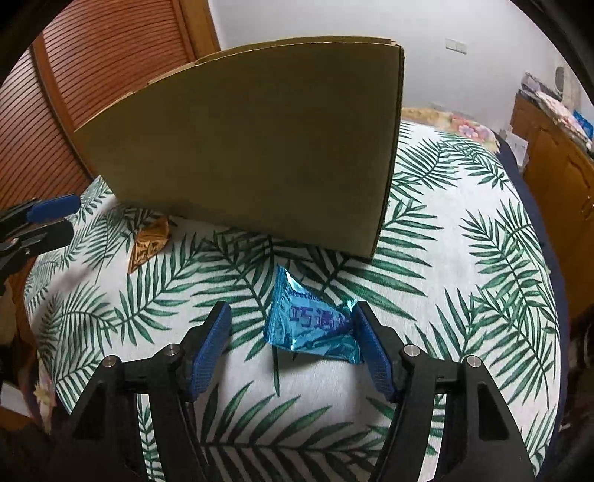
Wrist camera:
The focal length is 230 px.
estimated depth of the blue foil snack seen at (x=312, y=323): 0.097 m.
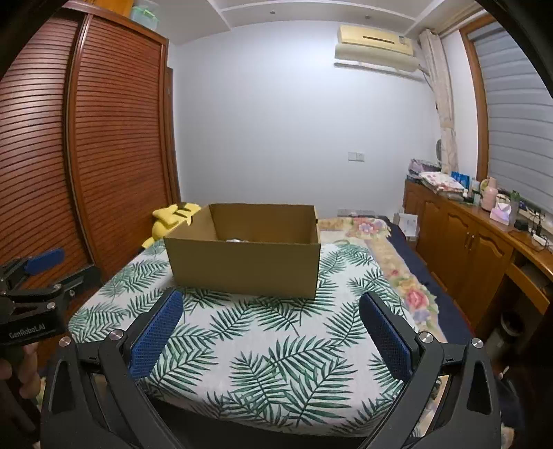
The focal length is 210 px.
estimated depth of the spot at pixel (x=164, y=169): 1.210 m.
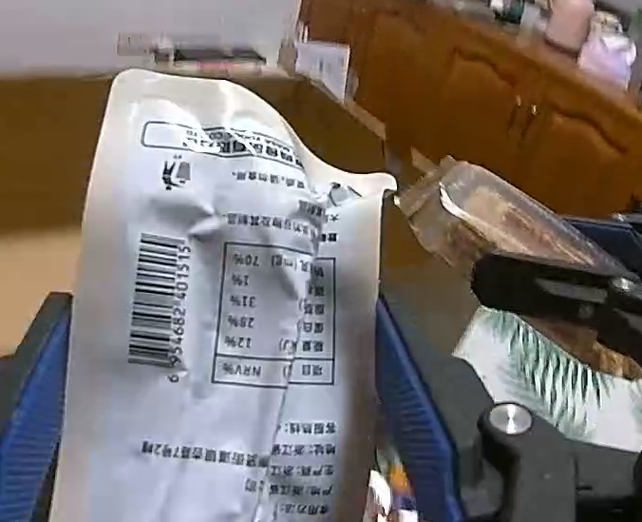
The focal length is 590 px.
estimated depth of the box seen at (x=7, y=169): 0.348 m.
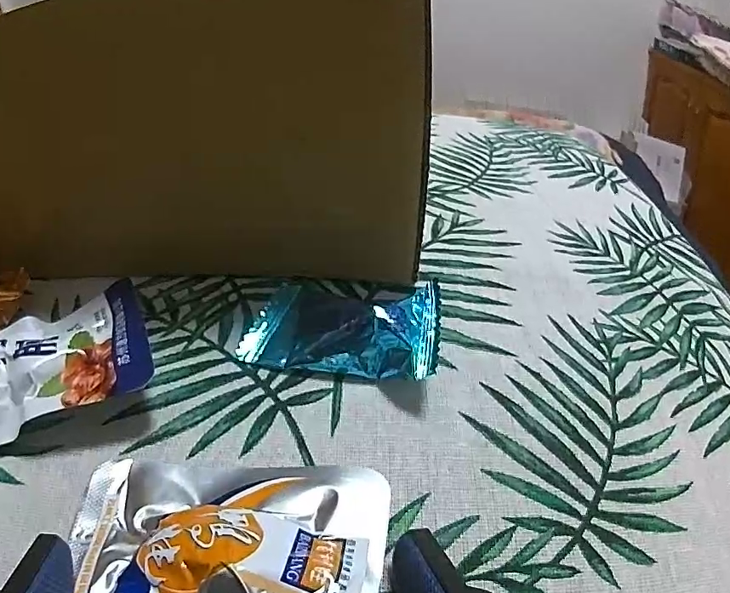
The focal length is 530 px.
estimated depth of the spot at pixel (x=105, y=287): 0.199 m.
